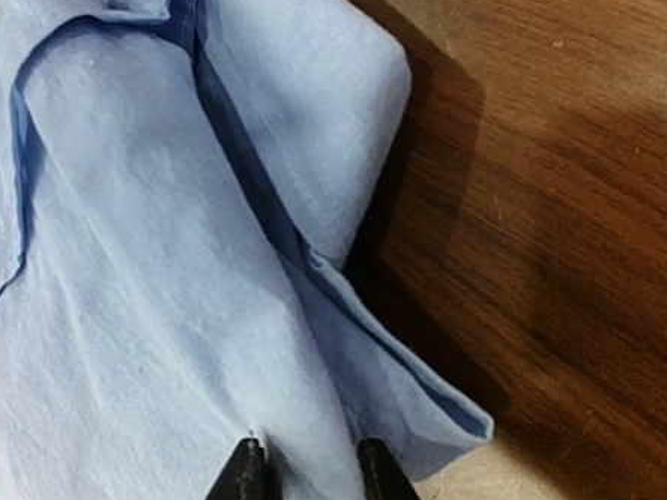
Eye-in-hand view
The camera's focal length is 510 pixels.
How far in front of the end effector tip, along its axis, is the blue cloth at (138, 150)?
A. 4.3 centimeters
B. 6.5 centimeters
A

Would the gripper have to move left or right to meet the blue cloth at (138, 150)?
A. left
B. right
A

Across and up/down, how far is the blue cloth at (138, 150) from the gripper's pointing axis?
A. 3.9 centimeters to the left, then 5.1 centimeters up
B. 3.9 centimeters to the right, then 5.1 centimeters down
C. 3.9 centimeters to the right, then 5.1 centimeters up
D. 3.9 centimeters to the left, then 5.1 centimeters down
A

